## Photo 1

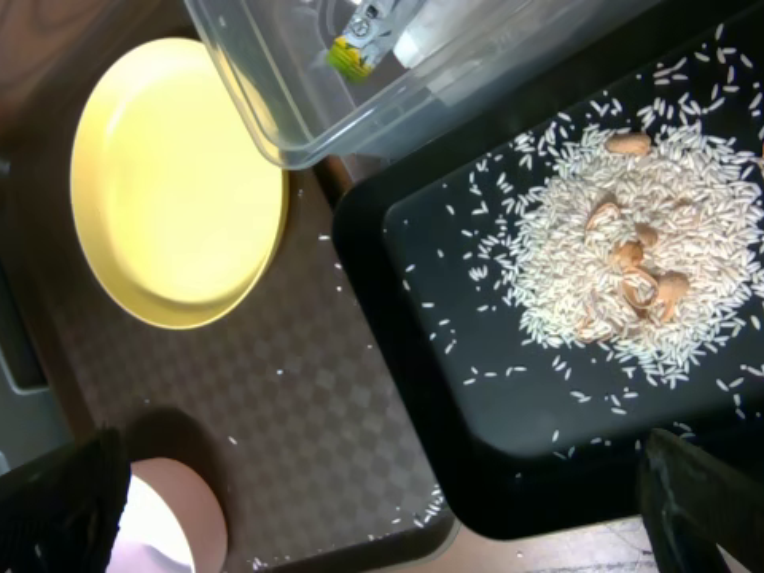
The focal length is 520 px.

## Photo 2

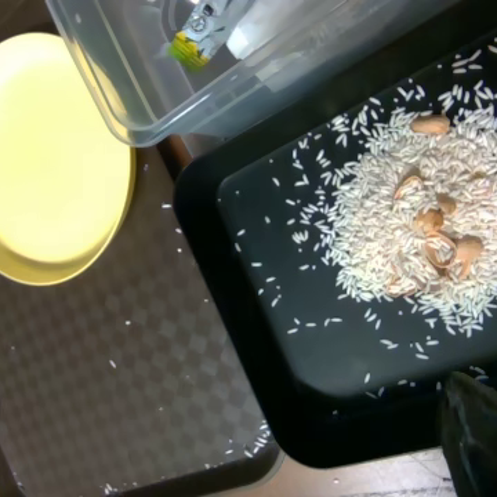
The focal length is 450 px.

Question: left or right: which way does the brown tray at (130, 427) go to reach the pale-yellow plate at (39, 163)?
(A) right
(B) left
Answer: (B)

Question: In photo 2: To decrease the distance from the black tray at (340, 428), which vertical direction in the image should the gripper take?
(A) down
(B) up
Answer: (A)

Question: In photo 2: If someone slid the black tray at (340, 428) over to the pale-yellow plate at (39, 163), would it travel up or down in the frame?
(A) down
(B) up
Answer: (B)

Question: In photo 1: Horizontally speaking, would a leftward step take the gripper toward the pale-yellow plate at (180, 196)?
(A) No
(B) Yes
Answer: (B)

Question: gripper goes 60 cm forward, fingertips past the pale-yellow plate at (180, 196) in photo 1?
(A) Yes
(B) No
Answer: (A)

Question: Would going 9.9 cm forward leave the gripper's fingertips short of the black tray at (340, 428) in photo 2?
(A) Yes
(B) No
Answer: (A)

